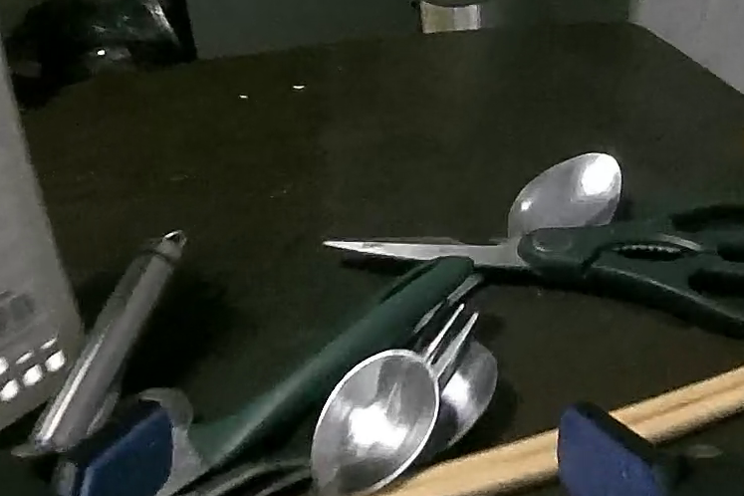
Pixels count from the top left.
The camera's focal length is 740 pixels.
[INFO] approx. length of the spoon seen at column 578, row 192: 4.4 cm.
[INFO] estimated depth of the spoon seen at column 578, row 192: 27.9 cm.
